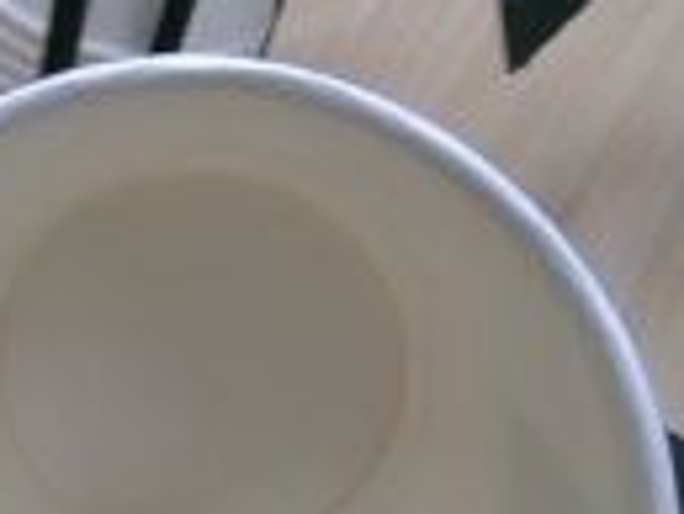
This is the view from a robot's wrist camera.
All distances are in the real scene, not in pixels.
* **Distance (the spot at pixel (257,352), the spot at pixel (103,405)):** 0.02m.
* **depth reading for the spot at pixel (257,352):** 0.12m.
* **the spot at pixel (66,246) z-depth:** 0.12m.
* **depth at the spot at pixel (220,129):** 0.09m.
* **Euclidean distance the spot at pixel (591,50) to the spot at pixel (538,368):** 0.40m.
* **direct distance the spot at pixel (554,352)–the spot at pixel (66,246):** 0.05m.
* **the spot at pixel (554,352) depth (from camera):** 0.09m.
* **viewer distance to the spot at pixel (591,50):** 0.47m.
